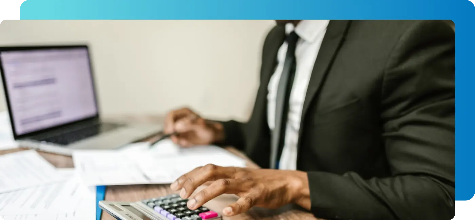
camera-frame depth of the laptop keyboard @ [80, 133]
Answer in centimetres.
About 111.2 centimetres
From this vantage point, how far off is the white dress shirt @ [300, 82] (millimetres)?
About 929 millimetres
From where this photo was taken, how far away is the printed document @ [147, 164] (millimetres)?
About 862 millimetres
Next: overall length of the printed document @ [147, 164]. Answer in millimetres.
About 313 millimetres
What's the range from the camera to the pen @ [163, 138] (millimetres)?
About 1020 millimetres
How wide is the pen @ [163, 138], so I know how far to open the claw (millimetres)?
About 9 millimetres
